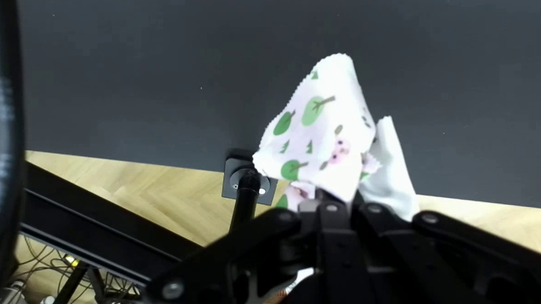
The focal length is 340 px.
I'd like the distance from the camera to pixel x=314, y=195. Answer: 15.5 cm
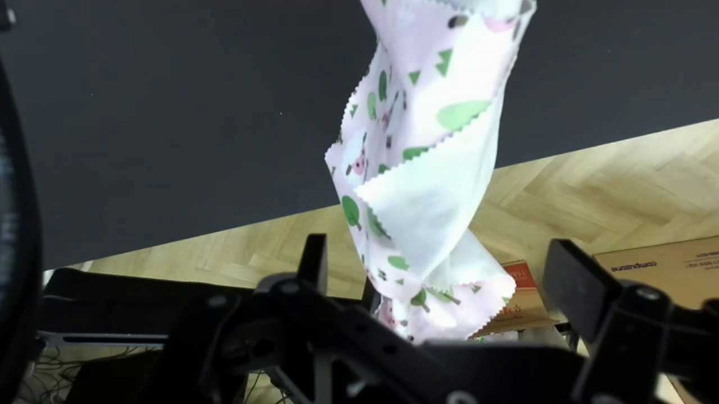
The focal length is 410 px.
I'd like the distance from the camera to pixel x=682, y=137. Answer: 136.8 cm
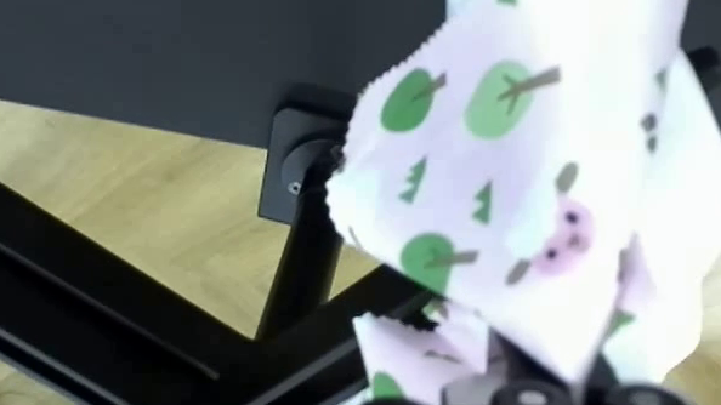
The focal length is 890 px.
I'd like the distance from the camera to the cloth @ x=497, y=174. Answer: 15.6 cm
